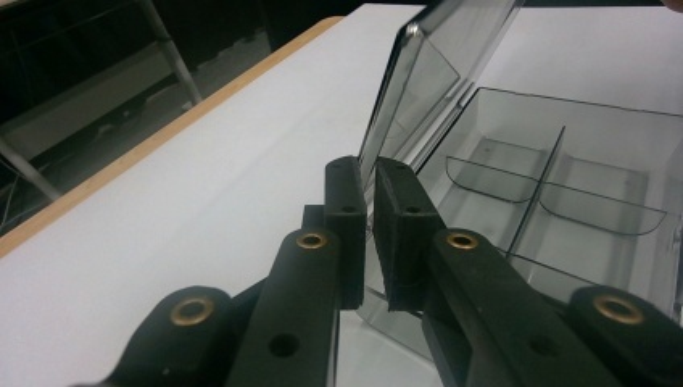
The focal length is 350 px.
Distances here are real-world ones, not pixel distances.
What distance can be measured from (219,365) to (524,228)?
0.19 m

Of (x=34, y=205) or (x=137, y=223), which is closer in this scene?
(x=137, y=223)

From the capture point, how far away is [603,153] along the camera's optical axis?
23.4cm

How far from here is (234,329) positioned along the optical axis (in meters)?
0.06

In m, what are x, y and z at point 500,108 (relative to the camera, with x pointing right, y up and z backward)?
(0.117, 0.061, -0.253)

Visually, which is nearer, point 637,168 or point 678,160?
point 678,160

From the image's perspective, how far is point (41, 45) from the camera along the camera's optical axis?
1.35 metres

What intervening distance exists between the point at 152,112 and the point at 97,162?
1.326 ft

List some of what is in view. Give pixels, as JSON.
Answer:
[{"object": "clear lid", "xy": [435, 73]}]

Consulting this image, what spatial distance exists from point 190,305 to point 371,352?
14.1cm

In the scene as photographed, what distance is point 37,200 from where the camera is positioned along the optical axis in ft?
4.87

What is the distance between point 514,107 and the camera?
24.7 cm

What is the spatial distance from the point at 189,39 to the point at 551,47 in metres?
2.09

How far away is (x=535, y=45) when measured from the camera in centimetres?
37.5

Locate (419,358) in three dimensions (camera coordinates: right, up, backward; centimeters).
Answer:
(4.0, -8.3, -17.3)

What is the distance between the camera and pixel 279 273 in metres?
0.07

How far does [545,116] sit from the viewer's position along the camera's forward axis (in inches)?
9.42

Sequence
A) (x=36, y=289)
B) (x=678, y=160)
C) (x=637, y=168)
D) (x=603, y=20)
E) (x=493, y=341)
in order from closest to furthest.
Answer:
(x=493, y=341) → (x=678, y=160) → (x=637, y=168) → (x=36, y=289) → (x=603, y=20)
